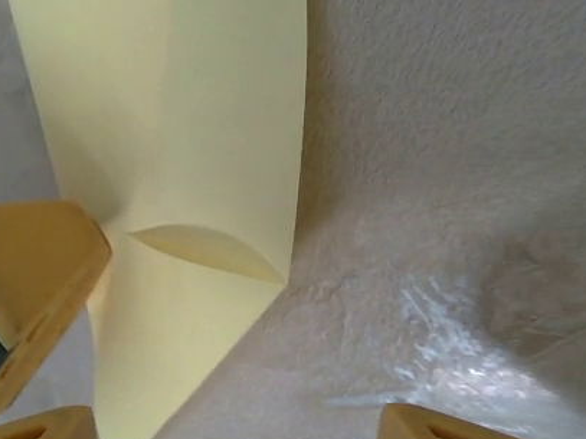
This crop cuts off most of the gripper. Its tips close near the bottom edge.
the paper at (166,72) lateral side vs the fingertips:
Left.
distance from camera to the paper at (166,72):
13 centimetres.
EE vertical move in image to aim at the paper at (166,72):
Up.
